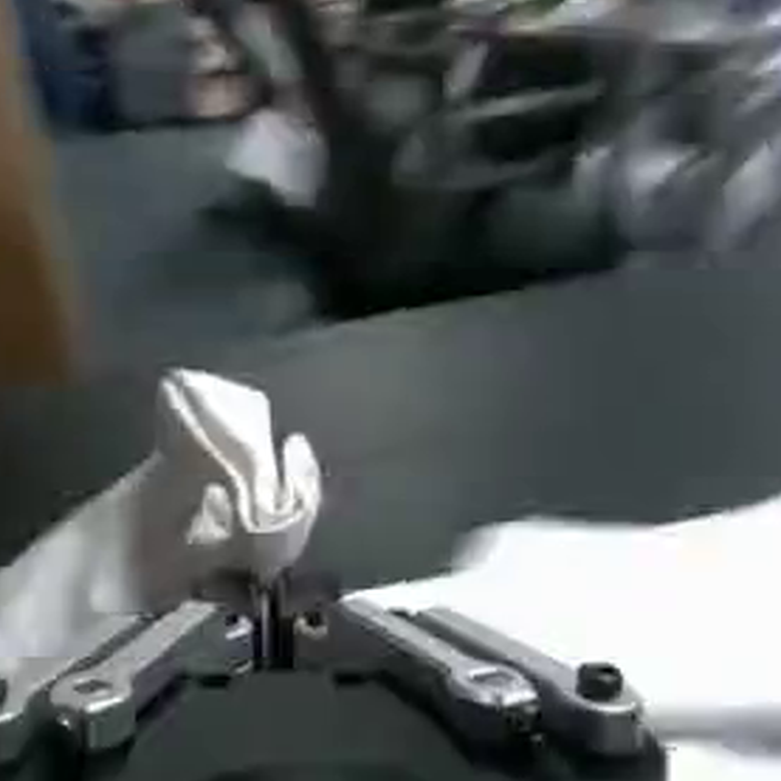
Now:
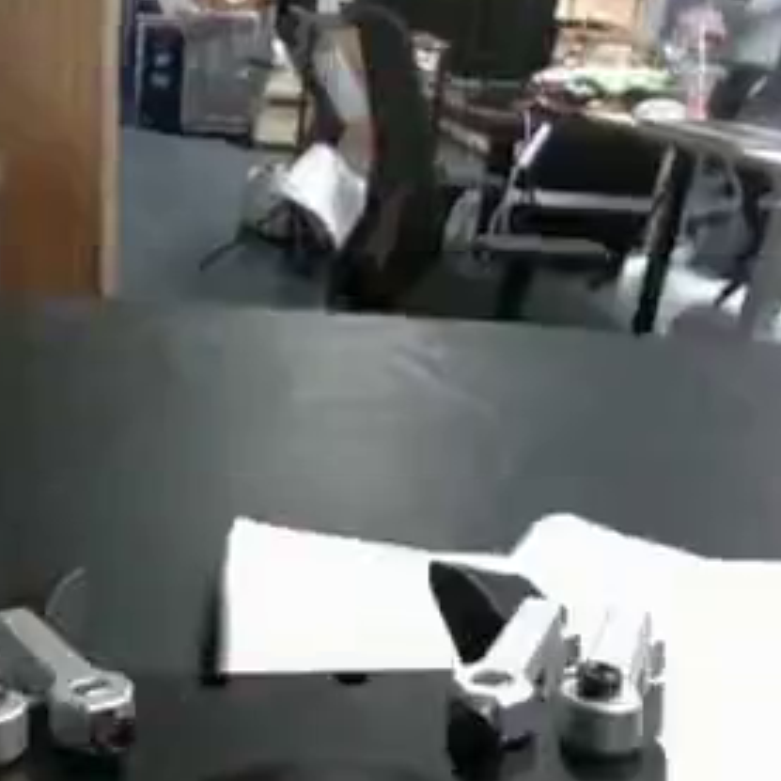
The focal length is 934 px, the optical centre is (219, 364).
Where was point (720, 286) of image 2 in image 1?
[685, 152]
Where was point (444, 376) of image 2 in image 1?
[397, 381]
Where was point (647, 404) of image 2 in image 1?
[592, 362]
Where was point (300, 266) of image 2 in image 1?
[270, 238]
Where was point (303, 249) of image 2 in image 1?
[270, 222]
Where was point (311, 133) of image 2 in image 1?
[253, 100]
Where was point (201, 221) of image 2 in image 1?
[169, 213]
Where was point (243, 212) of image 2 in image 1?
[206, 196]
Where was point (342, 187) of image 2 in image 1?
[293, 151]
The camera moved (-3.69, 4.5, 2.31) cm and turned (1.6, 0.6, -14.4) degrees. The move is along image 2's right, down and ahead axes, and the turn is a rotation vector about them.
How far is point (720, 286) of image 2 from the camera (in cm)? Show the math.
In image 1: (685, 152)
Lens distortion: small
With the camera's turn undone = (685, 152) rotated by (-1.6, -0.6, 14.4) degrees = (705, 300)
Parallax in x = 705 − 720 = -15 px
Pixels from centre = 705 − 219 = 486 px
Depth = (focal length × move right − pixels from centre × move ahead) / parallax = (934 × (-3.69) − 486 × 2.31) / (-15) = (-3446.46 − 1122.66) / (-15) = -4569.12 / (-15) = 304.6 cm
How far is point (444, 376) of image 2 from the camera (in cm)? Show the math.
In image 1: (397, 381)
Lens distortion: small
With the camera's turn undone = (397, 381) rotated by (-1.6, -0.6, 14.4) degrees = (374, 449)
Parallax in y = 449 − 376 = 73 px
Pixels from centre = 449 − 364 = 85 px
Depth = (focal length × move down − pixels from centre × move ahead) / parallax = (934 × 4.5 − 85 × 2.31) / 73 = (4203 − 196.35) / 73 = 4006.65 / 73 = 54.9 cm
